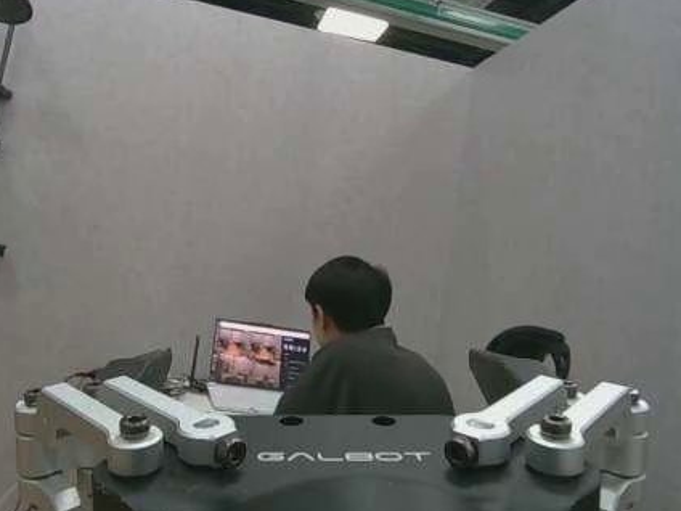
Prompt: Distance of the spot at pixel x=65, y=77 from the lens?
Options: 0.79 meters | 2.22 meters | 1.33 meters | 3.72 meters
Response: 2.22 meters

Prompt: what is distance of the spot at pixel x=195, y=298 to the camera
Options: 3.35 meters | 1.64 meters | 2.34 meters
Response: 2.34 meters

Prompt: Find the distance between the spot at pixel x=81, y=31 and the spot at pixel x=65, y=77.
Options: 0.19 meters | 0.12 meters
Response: 0.19 meters

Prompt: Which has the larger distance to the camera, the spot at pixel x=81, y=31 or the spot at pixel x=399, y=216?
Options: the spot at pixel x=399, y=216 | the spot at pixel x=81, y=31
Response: the spot at pixel x=399, y=216

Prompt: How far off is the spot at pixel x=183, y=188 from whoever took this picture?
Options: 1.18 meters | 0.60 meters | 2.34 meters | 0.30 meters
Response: 2.34 meters

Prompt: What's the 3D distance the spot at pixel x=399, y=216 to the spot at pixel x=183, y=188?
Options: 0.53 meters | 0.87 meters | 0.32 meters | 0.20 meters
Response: 0.87 meters

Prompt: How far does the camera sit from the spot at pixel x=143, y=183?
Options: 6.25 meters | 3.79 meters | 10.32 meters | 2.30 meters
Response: 2.30 meters

